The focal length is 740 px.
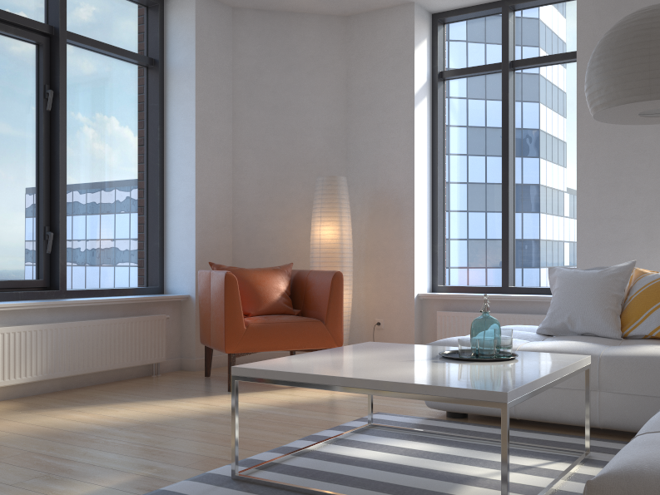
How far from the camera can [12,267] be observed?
16.3ft

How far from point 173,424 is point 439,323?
2.75 m

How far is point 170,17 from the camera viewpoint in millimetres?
6002

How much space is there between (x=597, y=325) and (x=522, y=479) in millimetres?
1554

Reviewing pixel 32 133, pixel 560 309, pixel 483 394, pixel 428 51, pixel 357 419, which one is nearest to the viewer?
pixel 483 394

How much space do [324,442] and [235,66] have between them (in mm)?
3846

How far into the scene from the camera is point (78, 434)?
3612 millimetres

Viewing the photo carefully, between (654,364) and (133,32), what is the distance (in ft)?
15.0

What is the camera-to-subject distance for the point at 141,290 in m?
5.78

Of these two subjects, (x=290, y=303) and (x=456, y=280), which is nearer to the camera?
(x=290, y=303)

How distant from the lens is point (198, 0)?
5890 millimetres

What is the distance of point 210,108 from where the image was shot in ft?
19.7

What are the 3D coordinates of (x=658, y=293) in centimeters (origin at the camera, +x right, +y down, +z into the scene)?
(177, 25, 397)

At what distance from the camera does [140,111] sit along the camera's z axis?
5.97 meters

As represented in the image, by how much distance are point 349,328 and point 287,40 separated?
2523 millimetres

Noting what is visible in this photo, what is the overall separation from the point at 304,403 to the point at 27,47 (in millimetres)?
3090

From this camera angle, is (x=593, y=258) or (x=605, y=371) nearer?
(x=605, y=371)

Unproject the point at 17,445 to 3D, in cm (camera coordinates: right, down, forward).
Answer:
(-145, 92, 339)

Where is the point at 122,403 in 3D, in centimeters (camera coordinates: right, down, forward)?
(-125, 94, 445)

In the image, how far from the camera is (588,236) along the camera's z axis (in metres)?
5.33

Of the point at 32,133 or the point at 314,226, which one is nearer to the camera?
the point at 32,133

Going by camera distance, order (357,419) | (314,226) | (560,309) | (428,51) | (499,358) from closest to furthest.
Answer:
1. (499,358)
2. (357,419)
3. (560,309)
4. (314,226)
5. (428,51)

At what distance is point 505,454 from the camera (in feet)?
7.36
